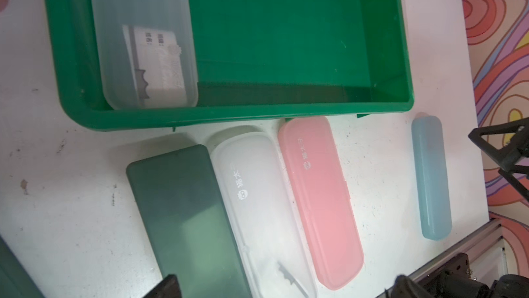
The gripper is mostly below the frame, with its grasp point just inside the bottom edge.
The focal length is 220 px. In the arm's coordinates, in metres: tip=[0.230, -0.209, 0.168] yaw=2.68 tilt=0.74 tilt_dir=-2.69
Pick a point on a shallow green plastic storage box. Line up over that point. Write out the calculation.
Shallow green plastic storage box: pixel (299, 37)
Spot straight below the gripper: (218, 231)
Gap right in the picture ≈ 0.104 m
Gap up in the picture ≈ 0.226 m
Picture right, in the arm's axes = (cos(yaw), sin(yaw)) = (cos(2.68), sin(2.68)) = (-0.895, 0.445)
Picture up, in the arm's axes = (-sin(yaw), cos(yaw)) = (-0.445, -0.895)
Move = gap right · picture right + gap up · picture up = 0.104 · (-0.895, 0.445) + 0.226 · (-0.445, -0.895) = (-0.194, -0.156) m
New position = tip + move = (0.230, -0.209) + (-0.194, -0.156) = (0.036, -0.365) m
Distance to move = √((-0.194)² + (-0.156)²) = 0.249 m
Lined up before moving (within 0.02 m)? 0.249 ≥ 0.02, so no
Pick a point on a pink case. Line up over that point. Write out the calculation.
Pink case: pixel (306, 139)
Spot straight below the gripper: (218, 231)
Gap right in the picture ≈ 0.107 m
Gap up in the picture ≈ 0.095 m
Picture right, in the arm's axes = (cos(yaw), sin(yaw)) = (cos(2.68), sin(2.68)) = (-0.895, 0.445)
Picture up, in the arm's axes = (-sin(yaw), cos(yaw)) = (-0.445, -0.895)
Move = gap right · picture right + gap up · picture up = 0.107 · (-0.895, 0.445) + 0.095 · (-0.445, -0.895) = (-0.138, -0.037) m
New position = tip + move = (0.230, -0.209) + (-0.138, -0.037) = (0.092, -0.246) m
Distance to move = √((-0.138)² + (-0.037)²) = 0.143 m
Lined up before moving (within 0.02 m)? 0.143 ≥ 0.02, so no
